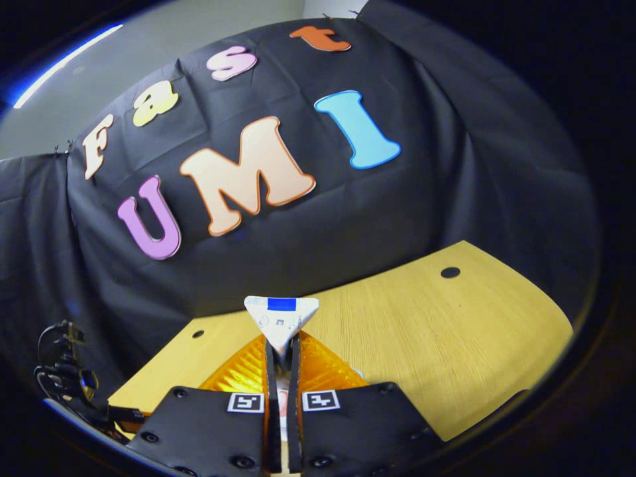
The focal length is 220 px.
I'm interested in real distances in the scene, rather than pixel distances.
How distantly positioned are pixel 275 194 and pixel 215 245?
281 mm

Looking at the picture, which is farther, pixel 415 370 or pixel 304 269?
pixel 304 269

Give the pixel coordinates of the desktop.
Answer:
(454, 331)

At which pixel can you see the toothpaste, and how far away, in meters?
[281, 321], 0.124 meters

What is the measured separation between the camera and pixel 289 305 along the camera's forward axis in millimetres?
136

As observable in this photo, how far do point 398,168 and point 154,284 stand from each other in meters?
0.963

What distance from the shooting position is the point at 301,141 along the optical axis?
632 millimetres

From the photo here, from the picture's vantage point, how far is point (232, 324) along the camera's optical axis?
0.610 m

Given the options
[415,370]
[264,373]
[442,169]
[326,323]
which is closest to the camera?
[264,373]

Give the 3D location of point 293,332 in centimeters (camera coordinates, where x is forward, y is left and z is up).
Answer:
(11.9, 1.3, -6.5)

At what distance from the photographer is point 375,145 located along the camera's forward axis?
616 millimetres

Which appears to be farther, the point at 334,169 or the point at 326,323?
the point at 334,169

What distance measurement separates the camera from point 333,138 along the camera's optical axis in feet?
2.054

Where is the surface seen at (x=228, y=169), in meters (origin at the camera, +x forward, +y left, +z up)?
(0.632, 0.289, 0.268)

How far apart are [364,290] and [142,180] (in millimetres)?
904

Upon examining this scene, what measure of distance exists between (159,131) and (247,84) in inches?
16.26

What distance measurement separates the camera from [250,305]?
133mm

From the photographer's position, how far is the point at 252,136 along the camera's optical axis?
62.1cm

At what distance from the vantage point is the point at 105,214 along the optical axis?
1.737 ft
